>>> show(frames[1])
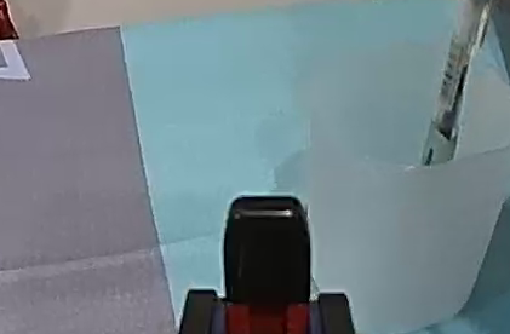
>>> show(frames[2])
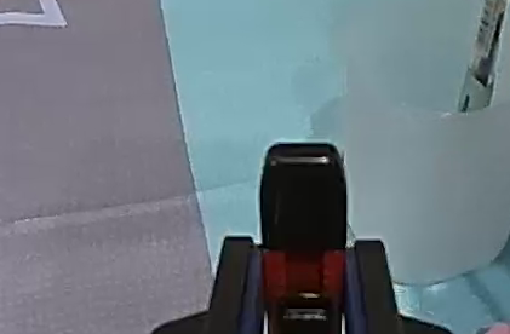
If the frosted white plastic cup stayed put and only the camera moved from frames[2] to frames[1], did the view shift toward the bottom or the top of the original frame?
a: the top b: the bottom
a

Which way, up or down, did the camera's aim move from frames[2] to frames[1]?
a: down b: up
b

